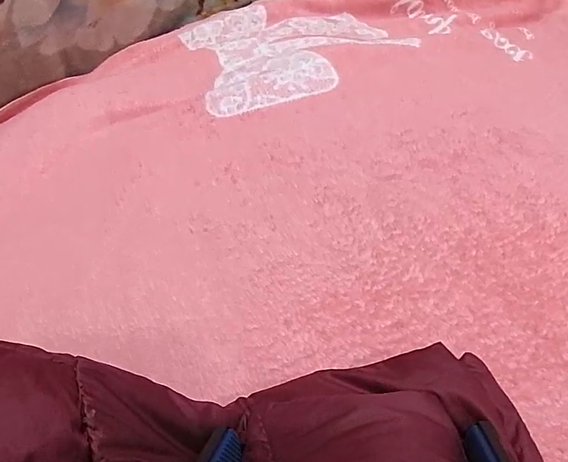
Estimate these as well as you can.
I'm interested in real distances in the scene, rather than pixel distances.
Q1. Quick check: how far is the spot at pixel column 54, row 241 from the spot at pixel column 416, row 34?
A1. 15.2 inches.

Q2. Range to the spot at pixel column 131, row 225?
A2. 9.4 inches.

Q3. What depth does the camera see the spot at pixel column 449, row 350 at?
A3. 5.6 inches.

Q4. Please tell me the depth of the spot at pixel column 416, row 34 as seen from the camera.
A4. 16.2 inches.

Q5. I want to know how far the spot at pixel column 219, row 256 is from the camera.
A5. 8.0 inches.

Q6. Relative to the camera, is the spot at pixel column 500, row 327 nearer than the spot at pixel column 193, row 208? (Y/N)
A6. Y.

Q7. Report the depth value at the spot at pixel column 54, row 241.
A7. 9.9 inches.

